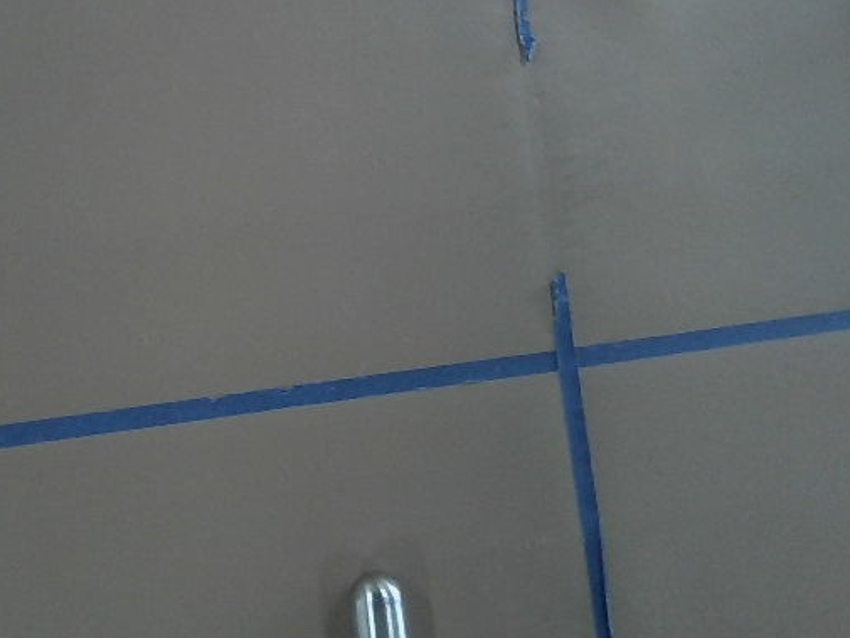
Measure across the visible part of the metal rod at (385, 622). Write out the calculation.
True size ≈ 2.2 cm
Endpoints: (355, 625), (406, 621)
Size in pixels = √((406 − 355)² + (625 − 621)²) = 51 px
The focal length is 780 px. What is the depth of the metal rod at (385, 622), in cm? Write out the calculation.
Depth = focal length × true size ÷ size in pixels = 780 × 2.2 ÷ 51 = 33.6 cm
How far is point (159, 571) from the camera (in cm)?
34.0
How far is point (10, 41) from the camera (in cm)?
35.4
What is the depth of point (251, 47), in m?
0.368
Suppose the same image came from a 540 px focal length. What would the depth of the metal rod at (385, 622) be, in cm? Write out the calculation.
Depth = focal length × true size ÷ size in pixels = 540 × 2.2 ÷ 51 = 23.3 cm
